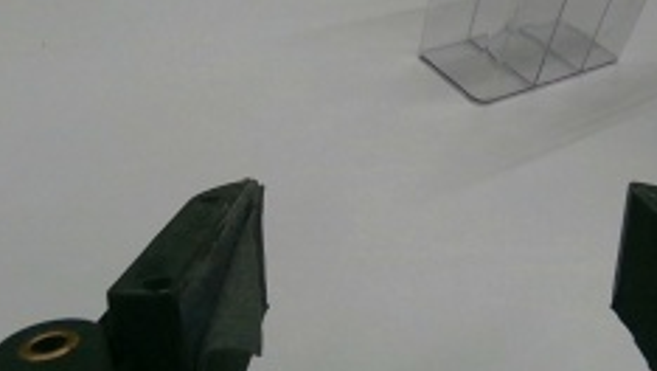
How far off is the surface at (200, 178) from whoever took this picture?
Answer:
From the viewpoint of this photo, the surface at (200, 178) is 349 mm away.
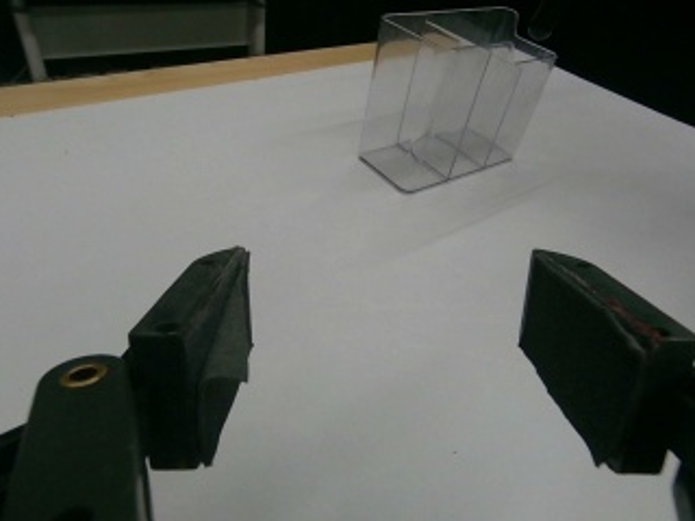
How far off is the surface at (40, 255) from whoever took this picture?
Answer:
From the viewpoint of this photo, the surface at (40, 255) is 293 mm away.
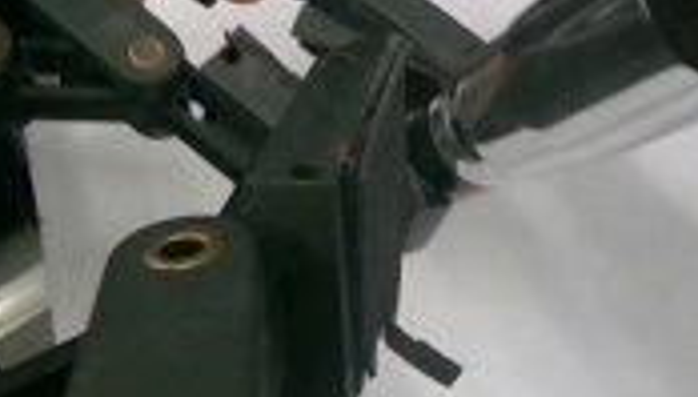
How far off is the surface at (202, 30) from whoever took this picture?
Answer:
From the viewpoint of this photo, the surface at (202, 30) is 363 mm away.
